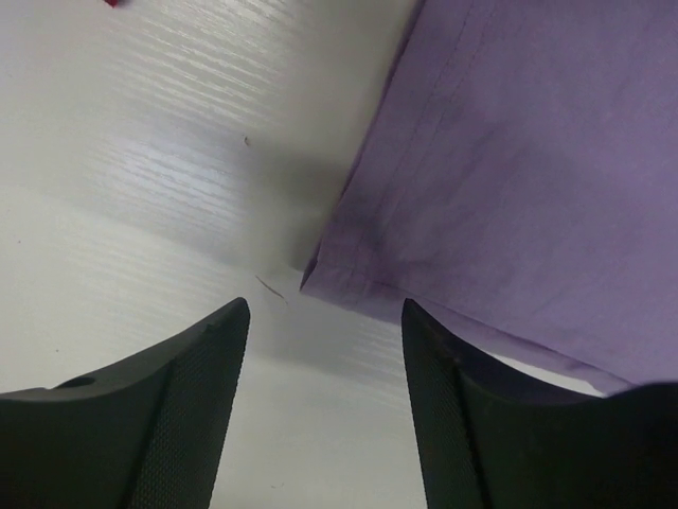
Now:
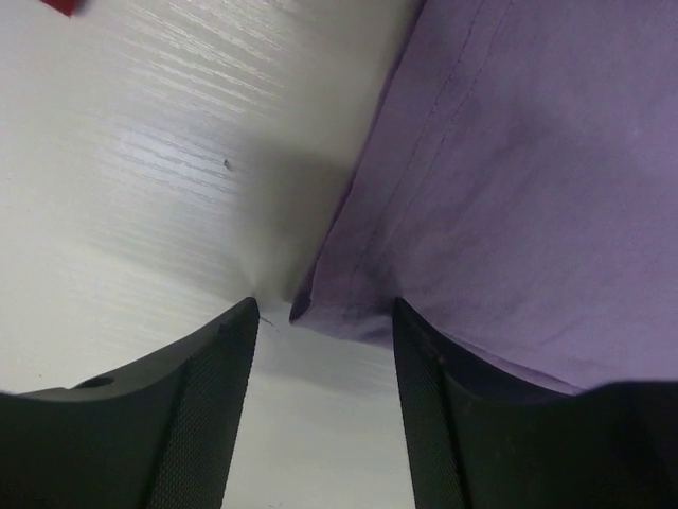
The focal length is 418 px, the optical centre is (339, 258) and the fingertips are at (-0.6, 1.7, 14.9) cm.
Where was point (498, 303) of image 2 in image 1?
[493, 276]
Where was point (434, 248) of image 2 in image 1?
[434, 221]
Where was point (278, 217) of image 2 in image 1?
[283, 200]
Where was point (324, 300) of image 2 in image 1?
[332, 270]
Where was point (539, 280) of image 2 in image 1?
[528, 253]
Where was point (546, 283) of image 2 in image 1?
[534, 256]
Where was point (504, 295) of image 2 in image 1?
[498, 268]
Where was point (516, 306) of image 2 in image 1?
[509, 279]
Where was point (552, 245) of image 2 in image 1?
[538, 219]
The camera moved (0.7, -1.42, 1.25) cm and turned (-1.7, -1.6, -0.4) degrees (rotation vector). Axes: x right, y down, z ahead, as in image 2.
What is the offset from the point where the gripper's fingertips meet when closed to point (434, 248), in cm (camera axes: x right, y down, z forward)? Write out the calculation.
Same point in image 1: (434, 221)
Lens distortion: small
With the camera's turn undone = (434, 221) rotated by (1.7, 1.6, 0.4) degrees = (447, 209)
Shift in y = 209 − 248 = -39 px
Pixels from centre = 209 − 258 = -49 px
Depth = (focal length × move down − pixels from centre × move ahead) / shift = (418 × (-1.42) − (-49) × 1.25) / (-39) = (-593.56 − (-61.25)) / (-39) = -532.31 / (-39) = 13.6 cm
Right of the camera = (x − centre x) × depth / focal length = (434 − 339) × 13.6 / 418 = 3.1 cm
Down from the camera = (y − centre y) × depth / focal length = (248 − 258) × 13.6 / 418 = -0.3 cm
From the fingertips = (right, down, depth) − fingertips = (3.1, -0.3, 13.6) − (-0.6, 1.7, 14.9) = (3.7, -2.0, -1.3) cm
Would closing now pinch that exact spot? no
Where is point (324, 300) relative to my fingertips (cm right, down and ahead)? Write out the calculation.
Same point in image 1: (332, 270)
Lens distortion: small
With the camera's turn undone = (332, 270) rotated by (1.7, 1.6, 0.4) degrees = (344, 258)
Shift in y = 258 − 300 = -42 px
Pixels from centre = 258 − 258 = 0 px
Depth = (focal length × move down − pixels from centre × move ahead) / shift = (418 × (-1.42) − 0 × 1.25) / (-42) = (-593.56 − 0) / (-42) = -593.56 / (-42) = 14.1 cm
Right of the camera = (x − centre x) × depth / focal length = (324 − 339) × 14.1 / 418 = -0.5 cm
Down from the camera = (y − centre y) × depth / focal length = (300 − 258) × 14.1 / 418 = 1.4 cm
From the fingertips = (right, down, depth) − fingertips = (-0.5, 1.4, 14.1) − (-0.6, 1.7, 14.9) = (0.1, -0.3, -0.8) cm
Would closing now pinch that exact spot? yes
